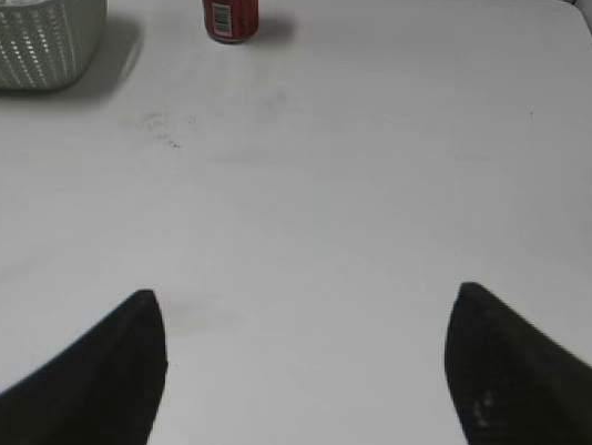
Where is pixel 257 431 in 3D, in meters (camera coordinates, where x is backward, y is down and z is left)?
(-0.310, 0.118, 0.021)

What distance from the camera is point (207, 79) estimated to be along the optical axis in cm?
50.1

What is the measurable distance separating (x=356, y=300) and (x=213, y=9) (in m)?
0.310

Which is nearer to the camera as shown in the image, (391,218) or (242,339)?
(242,339)

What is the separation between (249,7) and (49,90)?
0.194 meters

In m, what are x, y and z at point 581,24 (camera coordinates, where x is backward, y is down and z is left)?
(-0.579, -0.213, -0.307)

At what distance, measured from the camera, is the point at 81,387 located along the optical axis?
0.082 meters

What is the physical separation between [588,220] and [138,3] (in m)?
0.475

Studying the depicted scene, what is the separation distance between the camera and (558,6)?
60.1cm

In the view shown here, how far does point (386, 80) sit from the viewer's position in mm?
510

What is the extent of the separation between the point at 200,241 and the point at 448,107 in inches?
10.15

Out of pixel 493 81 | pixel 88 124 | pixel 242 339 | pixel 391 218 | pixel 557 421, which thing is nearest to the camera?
pixel 557 421

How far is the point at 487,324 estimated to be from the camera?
98 millimetres

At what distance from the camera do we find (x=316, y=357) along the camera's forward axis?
33.8cm

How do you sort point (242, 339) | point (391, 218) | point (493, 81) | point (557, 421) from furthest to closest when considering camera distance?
1. point (493, 81)
2. point (391, 218)
3. point (242, 339)
4. point (557, 421)

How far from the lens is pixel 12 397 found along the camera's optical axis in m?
0.080

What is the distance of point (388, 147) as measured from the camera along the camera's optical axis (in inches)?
17.94

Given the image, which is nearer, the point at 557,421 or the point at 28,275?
the point at 557,421

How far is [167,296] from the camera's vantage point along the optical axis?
36.1cm

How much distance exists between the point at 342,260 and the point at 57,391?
0.309 m

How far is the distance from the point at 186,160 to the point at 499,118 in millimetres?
276

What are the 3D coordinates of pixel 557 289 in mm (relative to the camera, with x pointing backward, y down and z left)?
(-374, 46, -181)

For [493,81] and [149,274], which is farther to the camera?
[493,81]
